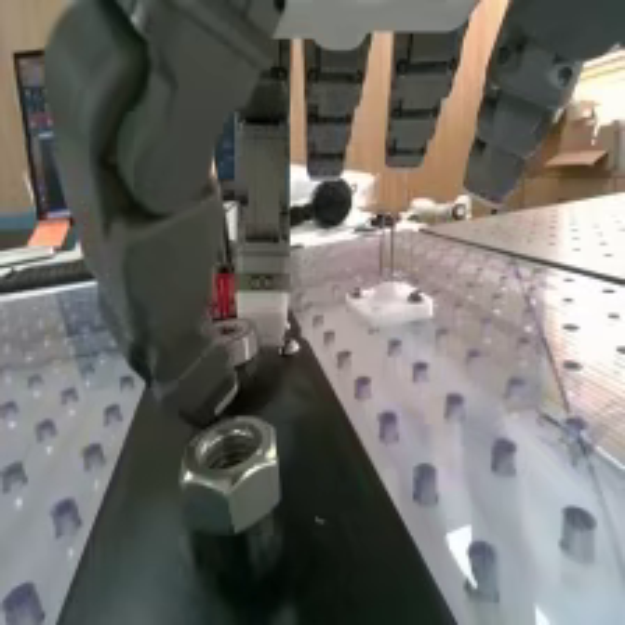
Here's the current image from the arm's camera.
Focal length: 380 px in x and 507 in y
**Question:** To grasp the large metal nut at [230, 472], what opening width is needed?
**Answer:** I'd put it at 18 mm.

**Question:** For this image, determine the depth of the large metal nut at [230, 472].
**Answer:** Roughly 70 mm from the viewpoint.

